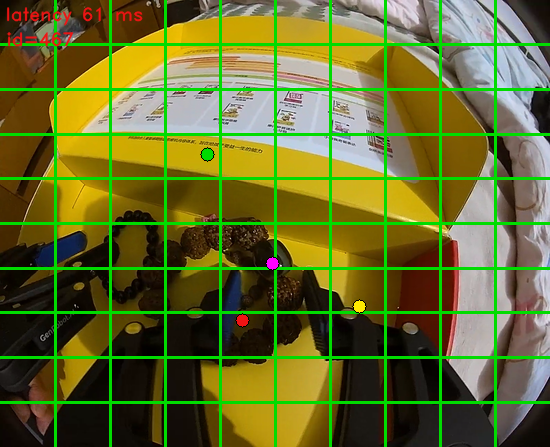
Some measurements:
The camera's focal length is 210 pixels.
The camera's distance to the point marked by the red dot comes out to 11.9 centimetres.
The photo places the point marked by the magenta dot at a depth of 10.8 centimetres.
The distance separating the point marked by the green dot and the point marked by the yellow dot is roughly 12.9 centimetres.
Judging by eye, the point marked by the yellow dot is 12.1 centimetres from the camera.
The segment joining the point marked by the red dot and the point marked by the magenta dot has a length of 4.4 centimetres.
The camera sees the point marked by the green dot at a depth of 10.7 centimetres.
